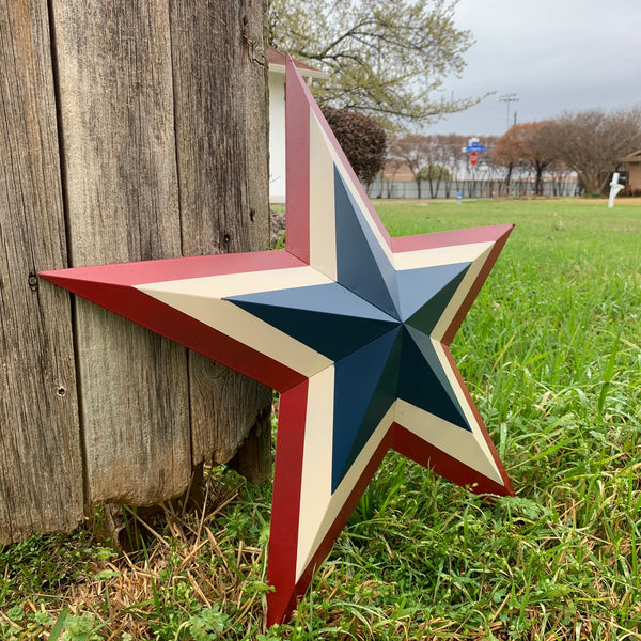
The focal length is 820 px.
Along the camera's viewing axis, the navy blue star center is 35 in out.
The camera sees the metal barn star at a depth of 35 in.
